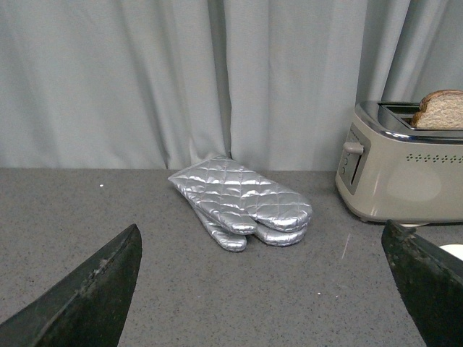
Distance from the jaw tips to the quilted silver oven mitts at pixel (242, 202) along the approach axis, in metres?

0.359

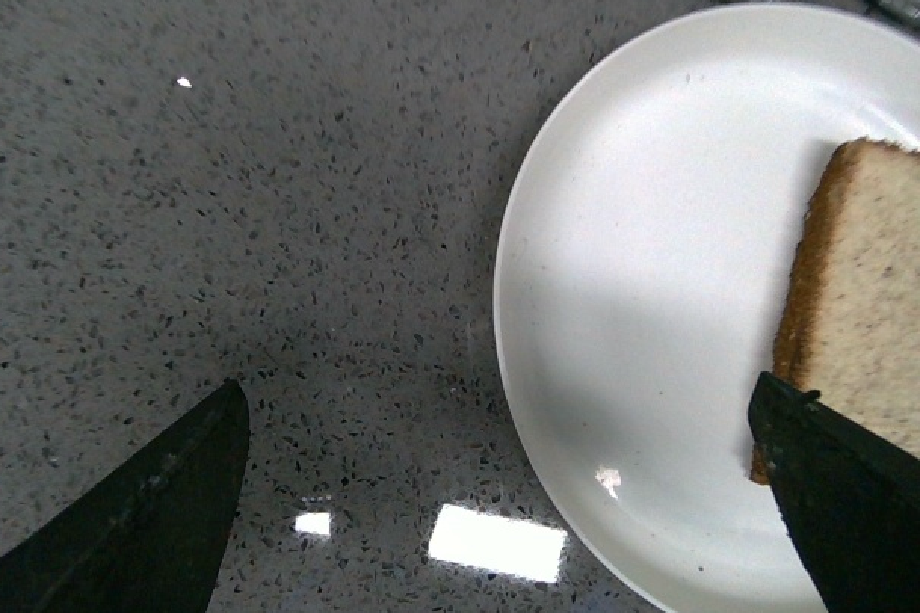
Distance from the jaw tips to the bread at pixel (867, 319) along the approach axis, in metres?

0.062

